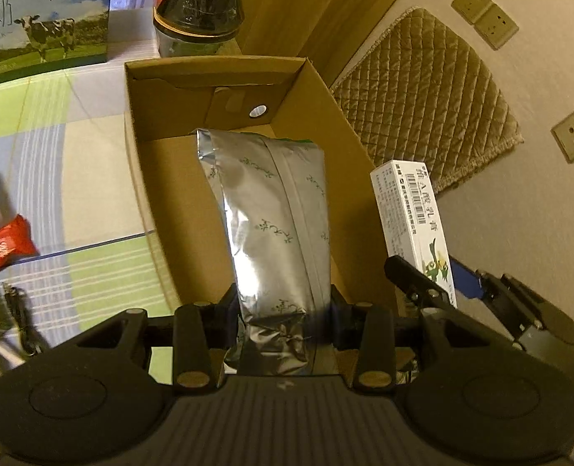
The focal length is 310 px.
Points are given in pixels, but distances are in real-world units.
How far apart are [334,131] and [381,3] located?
62.5 cm

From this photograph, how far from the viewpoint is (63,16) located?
246 mm

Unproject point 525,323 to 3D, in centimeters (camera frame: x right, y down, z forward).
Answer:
(15.6, 6.2, 15.2)

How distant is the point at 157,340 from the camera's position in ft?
0.296

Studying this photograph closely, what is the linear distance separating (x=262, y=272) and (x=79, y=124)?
1.198ft

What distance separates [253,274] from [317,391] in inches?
2.20

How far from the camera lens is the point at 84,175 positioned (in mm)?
302

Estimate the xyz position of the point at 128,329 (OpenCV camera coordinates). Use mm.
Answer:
(-46, 29, 79)

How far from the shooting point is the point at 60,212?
0.277 m

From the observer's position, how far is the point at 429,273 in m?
0.200

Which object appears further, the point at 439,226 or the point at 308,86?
the point at 308,86

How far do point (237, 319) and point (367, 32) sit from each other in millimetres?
911

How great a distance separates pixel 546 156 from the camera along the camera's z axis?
473mm

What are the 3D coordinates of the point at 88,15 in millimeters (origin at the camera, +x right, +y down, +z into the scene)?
(-262, -280, 268)

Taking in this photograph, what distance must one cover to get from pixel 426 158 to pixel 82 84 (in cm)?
70.3

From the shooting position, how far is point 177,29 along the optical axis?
12.83 inches

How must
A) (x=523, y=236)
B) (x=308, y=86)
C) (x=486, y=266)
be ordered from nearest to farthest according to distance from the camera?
(x=308, y=86) → (x=523, y=236) → (x=486, y=266)

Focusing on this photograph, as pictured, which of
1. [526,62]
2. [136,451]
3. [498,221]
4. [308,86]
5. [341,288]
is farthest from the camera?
[498,221]

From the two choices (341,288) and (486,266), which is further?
(486,266)

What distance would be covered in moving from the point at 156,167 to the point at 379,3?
735mm

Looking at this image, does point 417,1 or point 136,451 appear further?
point 417,1

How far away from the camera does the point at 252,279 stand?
0.108 metres

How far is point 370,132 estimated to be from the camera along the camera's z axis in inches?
30.43
